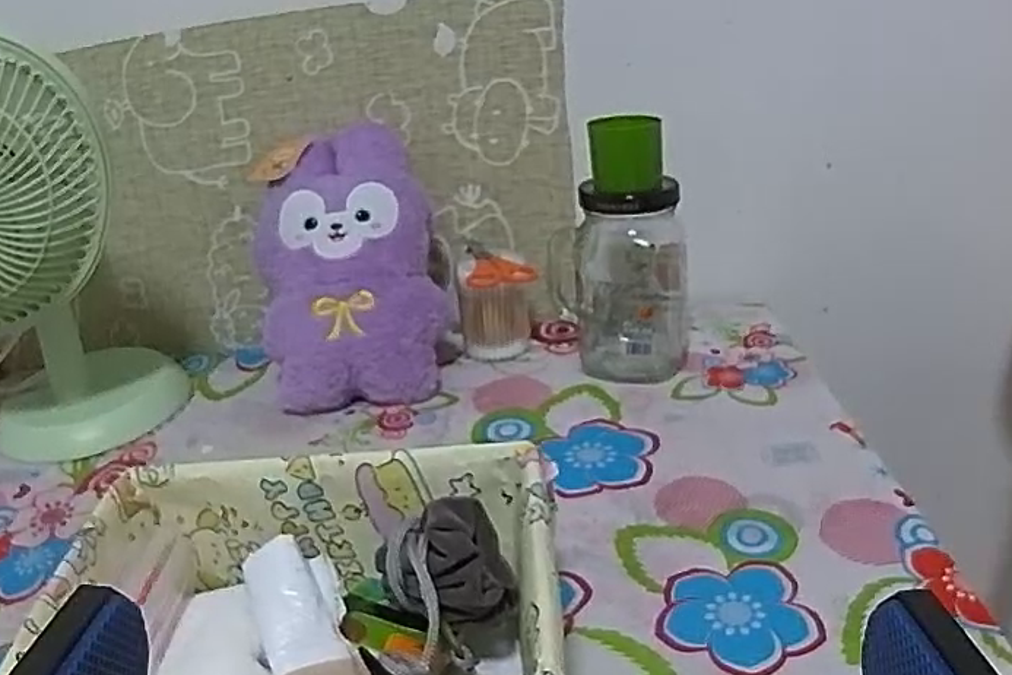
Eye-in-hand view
Question: What is the position of the purple plush toy expressed in the camera frame? Axes: x forward, y left, z up. Answer in mm.
Answer: (630, 101, 21)

